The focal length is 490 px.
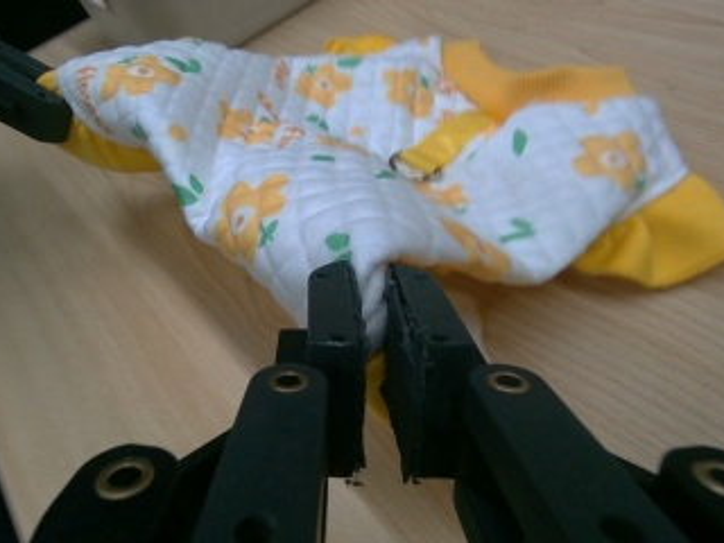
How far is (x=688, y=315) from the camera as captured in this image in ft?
0.595

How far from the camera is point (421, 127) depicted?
21.8cm

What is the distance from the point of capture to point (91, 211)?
10.97 inches

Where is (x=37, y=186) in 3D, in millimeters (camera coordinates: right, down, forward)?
(-213, -56, 306)

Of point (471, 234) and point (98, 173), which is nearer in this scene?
point (471, 234)

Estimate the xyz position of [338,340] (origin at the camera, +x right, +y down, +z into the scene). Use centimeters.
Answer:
(-0.4, 1.1, 7.7)

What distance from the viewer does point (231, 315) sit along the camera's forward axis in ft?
0.707

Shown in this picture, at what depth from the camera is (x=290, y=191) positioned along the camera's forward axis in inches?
5.65

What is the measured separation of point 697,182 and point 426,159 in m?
0.098

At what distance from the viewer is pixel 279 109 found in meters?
0.210

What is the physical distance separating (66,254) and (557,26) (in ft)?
1.046

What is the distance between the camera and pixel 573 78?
19.8 cm

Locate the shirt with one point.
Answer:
(378,159)

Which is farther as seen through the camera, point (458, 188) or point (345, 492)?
point (458, 188)

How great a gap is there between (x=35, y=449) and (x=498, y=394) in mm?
203

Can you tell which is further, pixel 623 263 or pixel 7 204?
pixel 7 204

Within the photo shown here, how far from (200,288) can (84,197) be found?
12.3 cm

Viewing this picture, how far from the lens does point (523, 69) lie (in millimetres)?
288
